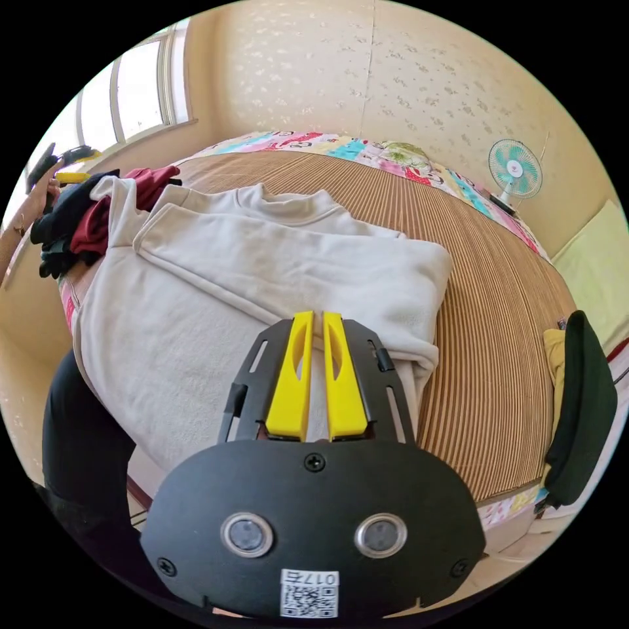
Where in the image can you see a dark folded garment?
(580, 406)

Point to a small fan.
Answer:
[515,169]

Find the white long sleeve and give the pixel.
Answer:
(216, 288)

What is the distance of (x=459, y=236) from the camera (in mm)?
384

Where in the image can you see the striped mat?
(498, 308)

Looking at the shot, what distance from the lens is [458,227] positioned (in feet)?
1.355

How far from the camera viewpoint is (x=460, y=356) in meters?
0.202

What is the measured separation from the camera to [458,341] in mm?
213

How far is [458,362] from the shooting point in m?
0.198
